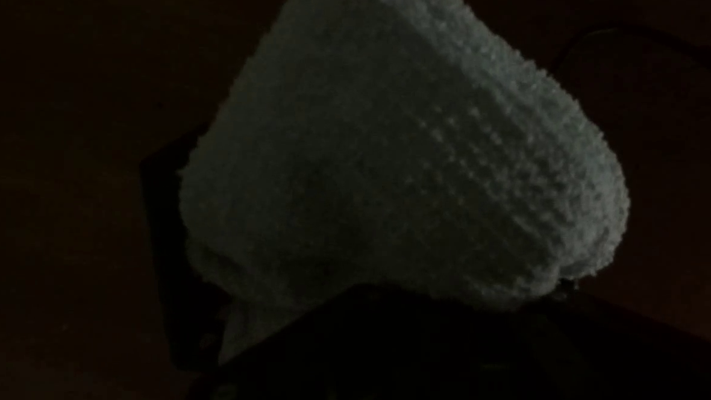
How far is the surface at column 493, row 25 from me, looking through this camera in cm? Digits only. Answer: 22.4
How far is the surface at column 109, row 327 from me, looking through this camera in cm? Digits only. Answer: 33.5
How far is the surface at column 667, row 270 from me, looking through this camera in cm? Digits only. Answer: 26.9
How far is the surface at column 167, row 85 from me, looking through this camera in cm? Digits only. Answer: 25.5
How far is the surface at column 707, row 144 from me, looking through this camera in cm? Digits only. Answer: 23.6
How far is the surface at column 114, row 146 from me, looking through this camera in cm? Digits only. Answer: 27.4
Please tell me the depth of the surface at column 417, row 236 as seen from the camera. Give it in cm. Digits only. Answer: 9.3
